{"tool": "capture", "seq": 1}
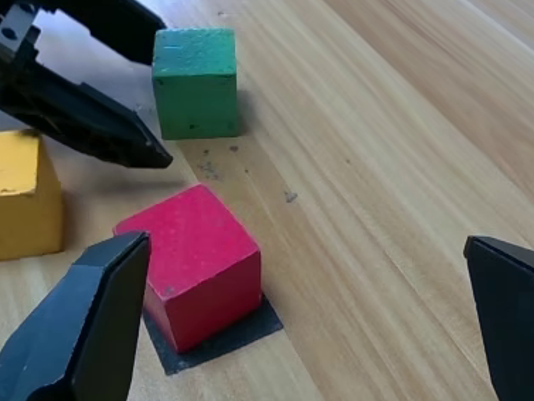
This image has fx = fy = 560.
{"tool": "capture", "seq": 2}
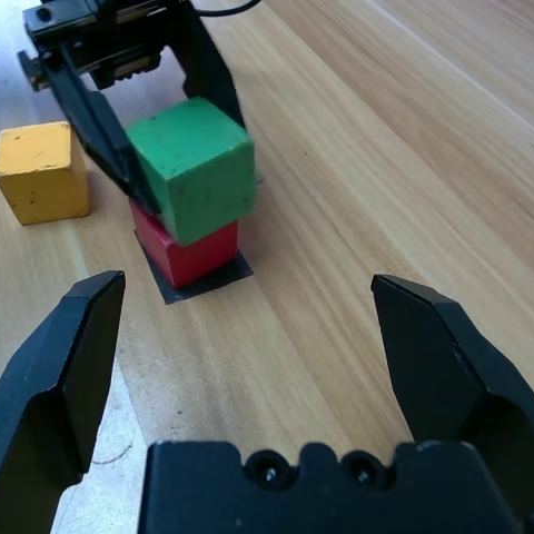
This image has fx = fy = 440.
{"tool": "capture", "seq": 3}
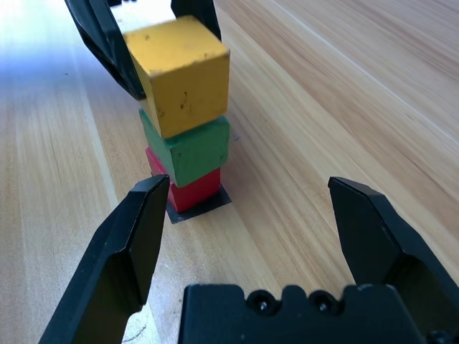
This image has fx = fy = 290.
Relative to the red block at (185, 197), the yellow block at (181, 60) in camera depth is closer.
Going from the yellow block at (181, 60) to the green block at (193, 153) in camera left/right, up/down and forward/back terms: 0.00m to the right, 0.04m down and 0.04m forward.
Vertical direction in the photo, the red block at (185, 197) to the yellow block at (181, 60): up.
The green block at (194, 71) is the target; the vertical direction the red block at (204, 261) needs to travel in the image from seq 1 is up.
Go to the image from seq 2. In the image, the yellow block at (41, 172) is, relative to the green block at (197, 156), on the left.
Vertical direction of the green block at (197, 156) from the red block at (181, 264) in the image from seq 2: up
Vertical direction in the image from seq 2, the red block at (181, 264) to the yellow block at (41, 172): up.
